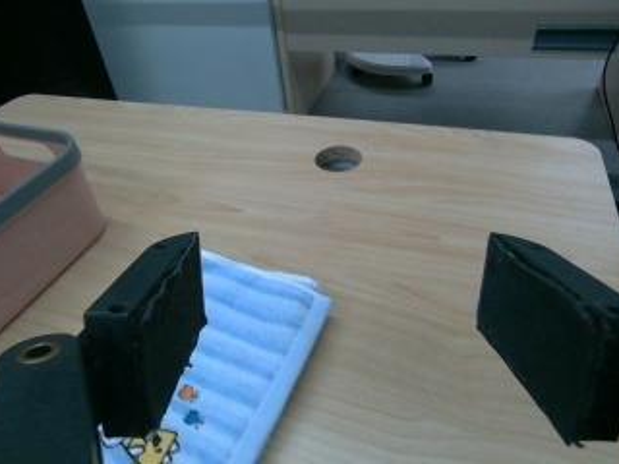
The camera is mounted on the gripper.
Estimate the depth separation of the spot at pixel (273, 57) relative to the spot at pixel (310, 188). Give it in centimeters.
104.6 cm

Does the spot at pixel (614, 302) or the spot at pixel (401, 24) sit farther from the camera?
the spot at pixel (401, 24)

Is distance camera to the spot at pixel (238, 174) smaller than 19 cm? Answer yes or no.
no

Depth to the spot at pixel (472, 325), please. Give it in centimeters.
27.9 cm

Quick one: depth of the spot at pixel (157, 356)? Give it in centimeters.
7.1 cm

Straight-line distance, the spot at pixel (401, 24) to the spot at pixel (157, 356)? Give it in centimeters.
142.3 cm

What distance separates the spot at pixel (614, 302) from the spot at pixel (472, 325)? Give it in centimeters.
22.8 cm

